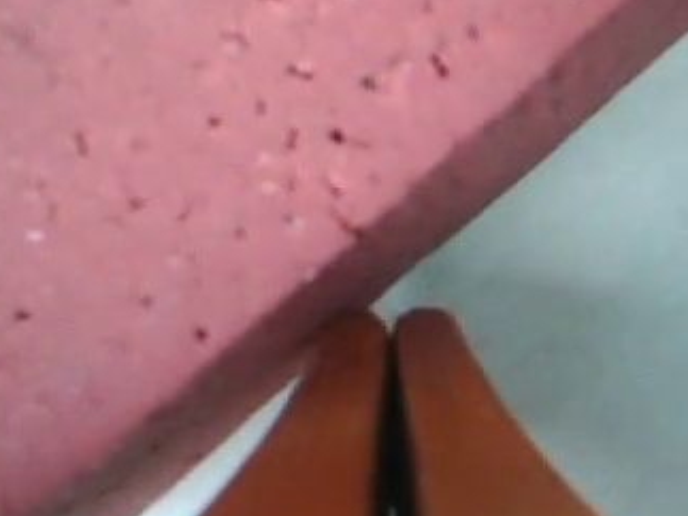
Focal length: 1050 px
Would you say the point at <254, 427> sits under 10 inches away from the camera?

yes

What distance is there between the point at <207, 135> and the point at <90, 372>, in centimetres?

The real-world distance between the point at <207, 135> and the point at <90, 372> is approximately 2.2 centimetres.

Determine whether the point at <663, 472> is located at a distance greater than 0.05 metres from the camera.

yes

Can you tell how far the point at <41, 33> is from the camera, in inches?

The point at <41, 33> is at a depth of 3.6 inches.

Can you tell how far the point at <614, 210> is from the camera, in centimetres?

The distance from the camera to the point at <614, 210> is 13.6 centimetres.

